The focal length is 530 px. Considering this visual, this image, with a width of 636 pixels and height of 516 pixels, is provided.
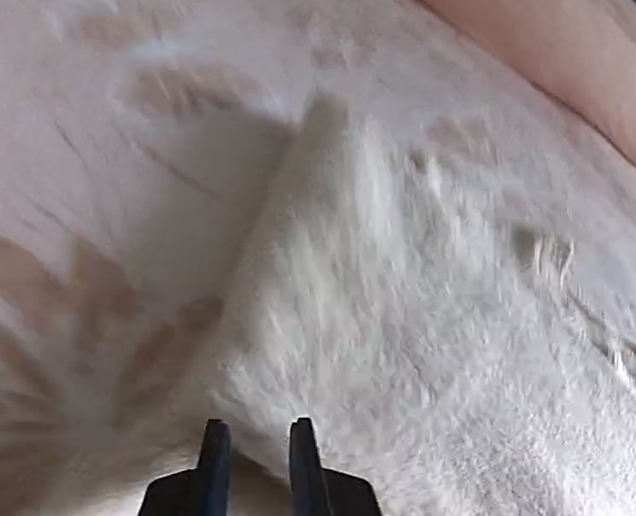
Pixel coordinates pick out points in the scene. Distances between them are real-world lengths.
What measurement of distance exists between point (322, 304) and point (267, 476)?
0.218 feet

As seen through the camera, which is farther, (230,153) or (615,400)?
(615,400)

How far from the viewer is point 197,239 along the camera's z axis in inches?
7.43

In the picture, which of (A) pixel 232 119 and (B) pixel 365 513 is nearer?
(B) pixel 365 513

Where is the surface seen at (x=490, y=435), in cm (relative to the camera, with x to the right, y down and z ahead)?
(7.3, 7.2, 20.3)

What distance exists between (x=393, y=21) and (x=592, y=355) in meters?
0.35

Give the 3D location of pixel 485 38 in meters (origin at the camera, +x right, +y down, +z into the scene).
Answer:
(0.226, -0.289, 0.629)

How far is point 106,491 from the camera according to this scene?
0.396 ft

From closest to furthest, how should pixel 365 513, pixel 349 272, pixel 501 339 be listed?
1. pixel 365 513
2. pixel 349 272
3. pixel 501 339

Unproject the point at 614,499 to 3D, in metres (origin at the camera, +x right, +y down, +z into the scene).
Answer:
(0.163, 0.123, 0.228)

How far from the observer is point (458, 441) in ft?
0.63

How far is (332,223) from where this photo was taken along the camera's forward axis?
0.706 feet

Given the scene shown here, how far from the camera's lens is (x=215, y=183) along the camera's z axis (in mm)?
211

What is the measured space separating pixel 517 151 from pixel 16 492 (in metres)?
0.44

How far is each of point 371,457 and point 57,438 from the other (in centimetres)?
10.0

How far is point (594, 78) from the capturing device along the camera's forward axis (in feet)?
2.19

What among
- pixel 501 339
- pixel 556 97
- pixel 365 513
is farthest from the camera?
pixel 556 97

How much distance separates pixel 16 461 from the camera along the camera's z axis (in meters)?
0.11

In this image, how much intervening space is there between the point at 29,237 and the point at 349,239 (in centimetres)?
12.3

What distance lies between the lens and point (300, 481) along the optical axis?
0.317 feet

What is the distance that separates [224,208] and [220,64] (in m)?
0.11

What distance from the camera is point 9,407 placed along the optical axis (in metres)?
0.12

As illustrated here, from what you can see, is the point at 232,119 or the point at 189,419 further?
the point at 232,119
